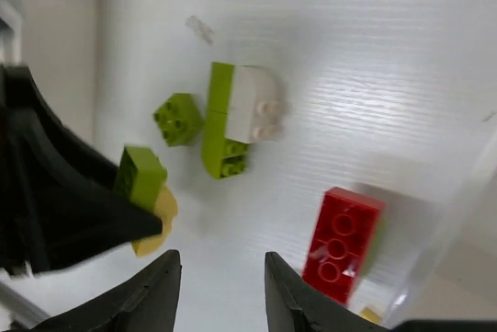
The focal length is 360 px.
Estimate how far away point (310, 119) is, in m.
0.24
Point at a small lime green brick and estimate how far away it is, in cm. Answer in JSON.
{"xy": [178, 120], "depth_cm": 28.2}
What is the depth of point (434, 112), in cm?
20.3
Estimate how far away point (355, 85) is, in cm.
22.4
